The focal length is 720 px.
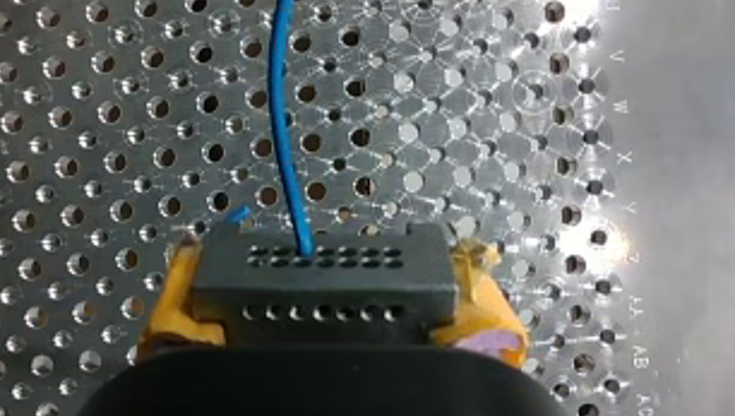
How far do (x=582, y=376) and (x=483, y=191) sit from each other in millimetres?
85

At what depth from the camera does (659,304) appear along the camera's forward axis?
0.970ft

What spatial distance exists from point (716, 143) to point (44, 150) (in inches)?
10.64

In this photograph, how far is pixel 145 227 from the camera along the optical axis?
0.950 feet

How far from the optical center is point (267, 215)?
0.955ft

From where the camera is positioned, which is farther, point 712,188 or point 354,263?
point 712,188

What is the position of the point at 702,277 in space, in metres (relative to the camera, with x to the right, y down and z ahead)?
(0.133, 0.028, 0.296)

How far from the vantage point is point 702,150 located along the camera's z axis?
295 mm

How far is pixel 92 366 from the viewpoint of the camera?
291 millimetres

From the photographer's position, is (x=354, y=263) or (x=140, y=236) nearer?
(x=354, y=263)

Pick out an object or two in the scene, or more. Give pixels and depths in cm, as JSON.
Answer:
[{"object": "connector", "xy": [320, 265], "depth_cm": 11.8}]

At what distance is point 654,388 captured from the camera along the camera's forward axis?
296 millimetres

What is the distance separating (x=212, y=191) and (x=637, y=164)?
0.170 m

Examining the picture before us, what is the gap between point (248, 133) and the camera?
0.950ft

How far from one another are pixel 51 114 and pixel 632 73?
0.767 ft

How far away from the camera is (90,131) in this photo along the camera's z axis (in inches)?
11.32

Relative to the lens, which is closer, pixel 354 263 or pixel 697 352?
pixel 354 263

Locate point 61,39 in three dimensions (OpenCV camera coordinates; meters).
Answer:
(-0.124, -0.068, 0.286)
